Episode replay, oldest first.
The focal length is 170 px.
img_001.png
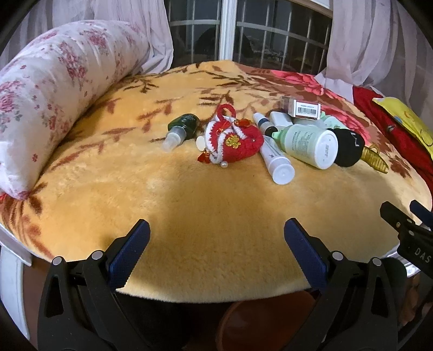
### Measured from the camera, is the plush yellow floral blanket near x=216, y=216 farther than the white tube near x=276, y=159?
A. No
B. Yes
A.

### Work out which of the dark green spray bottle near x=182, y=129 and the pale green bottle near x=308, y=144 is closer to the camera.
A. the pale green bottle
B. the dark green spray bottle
A.

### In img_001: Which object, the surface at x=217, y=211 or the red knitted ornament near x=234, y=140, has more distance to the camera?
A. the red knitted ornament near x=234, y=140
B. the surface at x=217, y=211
A.

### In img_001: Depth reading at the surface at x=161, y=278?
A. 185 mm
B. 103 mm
B.

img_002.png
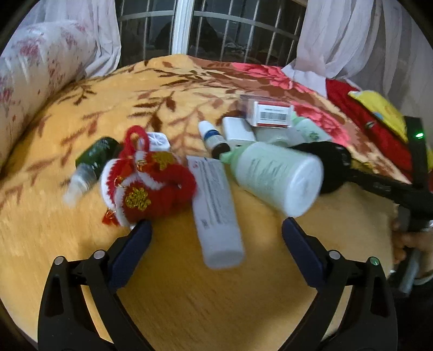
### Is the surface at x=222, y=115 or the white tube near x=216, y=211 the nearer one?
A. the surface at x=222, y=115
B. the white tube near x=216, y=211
B.

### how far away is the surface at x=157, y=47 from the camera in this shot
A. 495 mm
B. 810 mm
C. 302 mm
A.

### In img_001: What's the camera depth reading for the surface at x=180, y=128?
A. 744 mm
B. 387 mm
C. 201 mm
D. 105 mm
C.

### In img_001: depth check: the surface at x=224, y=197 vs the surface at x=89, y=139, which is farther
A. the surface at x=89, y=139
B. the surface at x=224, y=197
A.

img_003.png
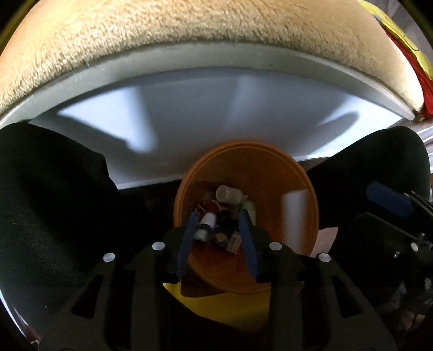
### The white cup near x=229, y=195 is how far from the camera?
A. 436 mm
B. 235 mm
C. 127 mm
A.

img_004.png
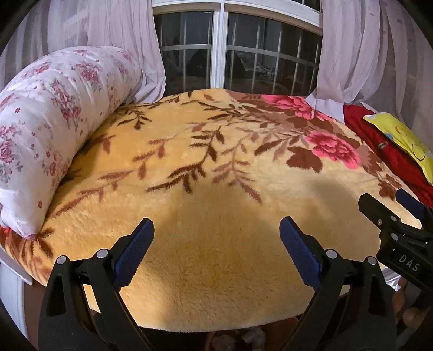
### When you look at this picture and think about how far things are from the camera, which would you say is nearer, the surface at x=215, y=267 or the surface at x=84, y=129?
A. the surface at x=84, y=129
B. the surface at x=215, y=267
B.

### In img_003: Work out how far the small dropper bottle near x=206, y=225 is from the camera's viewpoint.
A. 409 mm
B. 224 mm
A.

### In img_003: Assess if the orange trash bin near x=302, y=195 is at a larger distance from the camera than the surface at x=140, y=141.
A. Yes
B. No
A.

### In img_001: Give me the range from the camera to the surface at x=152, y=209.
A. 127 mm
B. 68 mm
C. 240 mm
A.

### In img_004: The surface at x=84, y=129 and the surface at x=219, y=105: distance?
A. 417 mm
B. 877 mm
A.

